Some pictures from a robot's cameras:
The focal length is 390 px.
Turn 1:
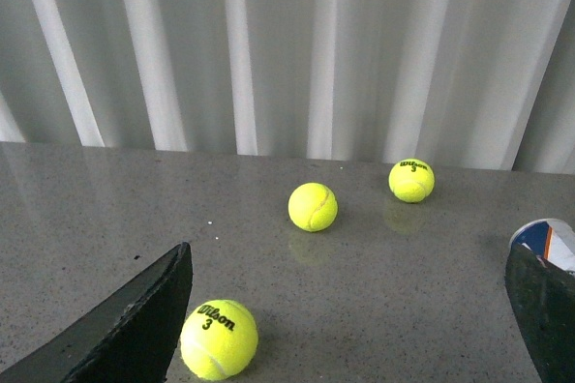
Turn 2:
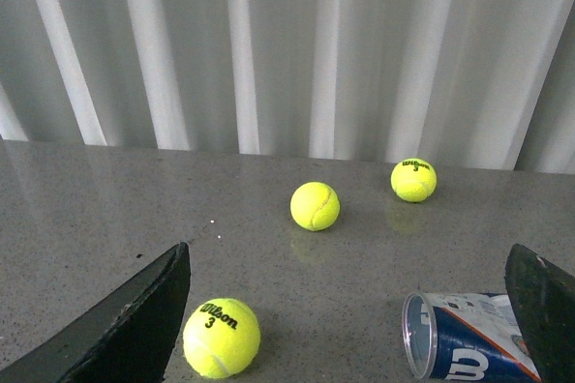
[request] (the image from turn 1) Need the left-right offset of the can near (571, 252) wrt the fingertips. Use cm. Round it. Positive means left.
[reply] -23
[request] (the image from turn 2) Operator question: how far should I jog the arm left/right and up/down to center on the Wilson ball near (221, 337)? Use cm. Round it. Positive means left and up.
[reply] (8, -20)
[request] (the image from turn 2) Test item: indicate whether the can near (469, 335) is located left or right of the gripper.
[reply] right
